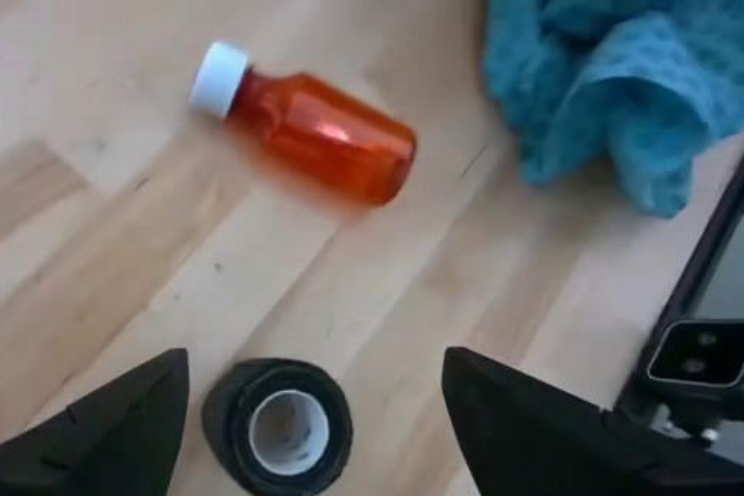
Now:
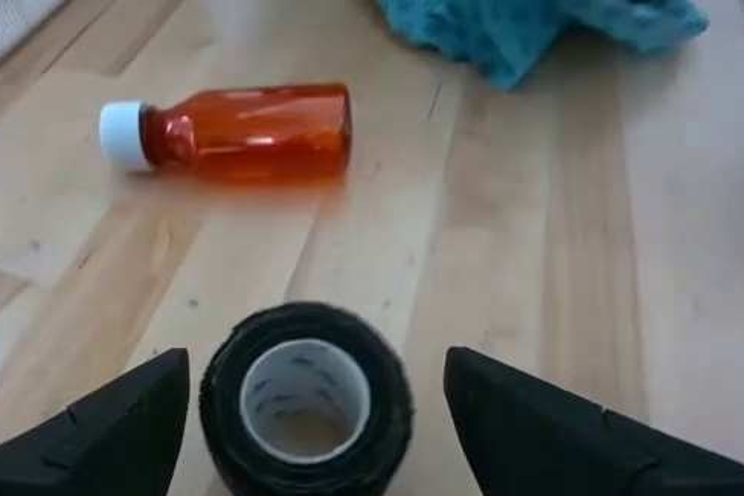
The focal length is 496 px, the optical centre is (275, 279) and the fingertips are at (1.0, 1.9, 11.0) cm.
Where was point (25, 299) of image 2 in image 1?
[79, 200]
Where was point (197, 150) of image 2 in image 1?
[276, 133]
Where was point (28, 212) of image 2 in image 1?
[97, 104]
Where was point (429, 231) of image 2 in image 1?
[409, 281]
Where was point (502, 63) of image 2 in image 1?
[538, 154]
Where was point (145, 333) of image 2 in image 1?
[171, 279]
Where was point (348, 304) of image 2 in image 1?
[331, 313]
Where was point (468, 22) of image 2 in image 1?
[540, 107]
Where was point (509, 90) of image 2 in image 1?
[531, 184]
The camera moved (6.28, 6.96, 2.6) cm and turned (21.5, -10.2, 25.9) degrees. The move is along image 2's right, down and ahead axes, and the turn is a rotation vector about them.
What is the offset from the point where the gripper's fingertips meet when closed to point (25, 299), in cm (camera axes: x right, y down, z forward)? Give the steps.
In image 1: (79, 200)
Lens distortion: small
With the camera's turn undone = (79, 200) rotated by (-21.5, 10.2, -25.9) degrees = (195, 456)
Disparity in x = 195 - 25 = 170 px
Pixels from centre = 195 - 275 = -80 px
Depth = (focal length * move right - pixels from centre * move ahead) / disparity = (496 * 6.28 - (-80) * 2.6) / 170 = (3114.88 - (-208)) / 170 = 3322.88 / 170 = 19.5 cm
Right of the camera = (x - centre x) * depth / focal length = (25 - 275) * 19.5 / 496 = -9.8 cm
Down from the camera = (y - centre y) * depth / focal length = (299 - 279) * 19.5 / 496 = 0.8 cm
Offset = (right, down, depth) - fingertips = (-9.8, 0.8, 19.5) - (1.0, 1.9, 11.0) = (-10.8, -1.1, 8.5) cm
Between the fingers? no
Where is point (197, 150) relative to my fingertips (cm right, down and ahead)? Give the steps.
In image 1: (276, 133)
Lens distortion: small
With the camera's turn undone = (276, 133) rotated by (-21.5, 10.2, -25.9) degrees = (340, 311)
Disparity in y = 311 - 150 = 161 px
Pixels from centre = 311 - 279 = 32 px
Depth = (focal length * move down - pixels from centre * move ahead) / disparity = (496 * 6.96 - 32 * 2.6) / 161 = (3452.16 - 83.2) / 161 = 3368.96 / 161 = 20.9 cm
Right of the camera = (x - centre x) * depth / focal length = (197 - 275) * 20.9 / 496 = -3.3 cm
Down from the camera = (y - centre y) * depth / focal length = (150 - 279) * 20.9 / 496 = -5.4 cm
Offset = (right, down, depth) - fingertips = (-3.3, -5.4, 20.9) - (1.0, 1.9, 11.0) = (-4.3, -7.3, 9.9) cm
Between the fingers? no
